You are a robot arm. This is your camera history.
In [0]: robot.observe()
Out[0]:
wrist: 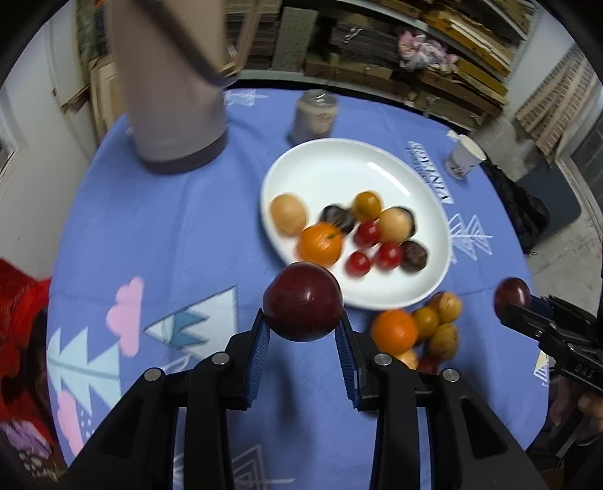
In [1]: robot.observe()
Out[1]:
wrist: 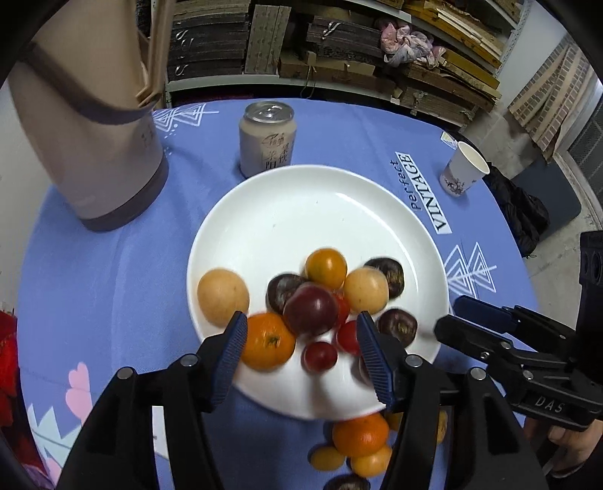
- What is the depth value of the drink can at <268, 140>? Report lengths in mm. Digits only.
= 218
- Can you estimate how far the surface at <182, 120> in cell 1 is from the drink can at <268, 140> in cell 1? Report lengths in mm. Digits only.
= 218
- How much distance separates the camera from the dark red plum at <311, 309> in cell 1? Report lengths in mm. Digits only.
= 153
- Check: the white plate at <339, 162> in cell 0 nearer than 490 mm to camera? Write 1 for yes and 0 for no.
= 1
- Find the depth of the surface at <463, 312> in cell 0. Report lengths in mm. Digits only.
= 271
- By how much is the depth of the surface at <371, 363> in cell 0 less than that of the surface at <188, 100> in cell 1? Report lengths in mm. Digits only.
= 830
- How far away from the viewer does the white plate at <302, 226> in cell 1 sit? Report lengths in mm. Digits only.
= 253
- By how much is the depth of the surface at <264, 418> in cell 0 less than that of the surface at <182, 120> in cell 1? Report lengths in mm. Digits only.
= 121
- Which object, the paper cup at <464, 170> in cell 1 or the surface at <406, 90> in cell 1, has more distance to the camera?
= surface at <406, 90> in cell 1
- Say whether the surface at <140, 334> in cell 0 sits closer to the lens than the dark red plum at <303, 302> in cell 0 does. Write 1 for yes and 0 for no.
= 0
